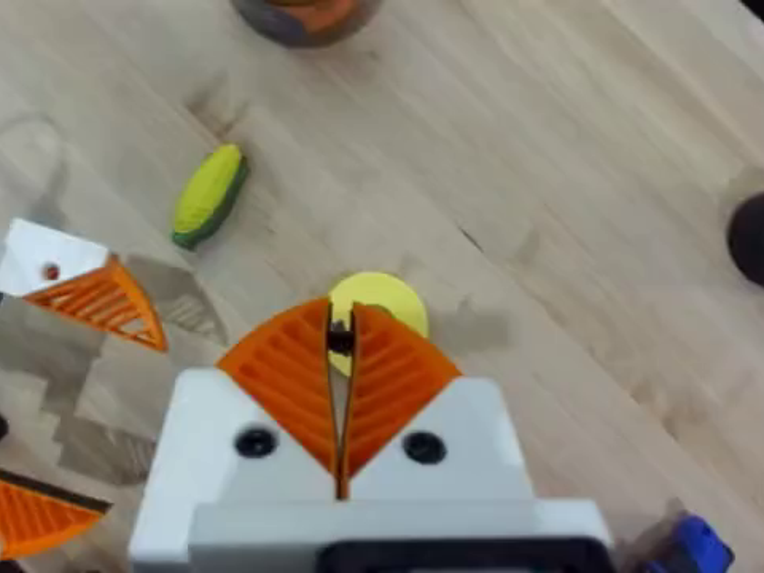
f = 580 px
Query: Am I right that the vegetable at pixel <209, 194> is wider than 0.069m? (yes/no)
Result: no
Query: In the real world, how long is the vegetable at pixel <209, 194>?
Result: 0.092m
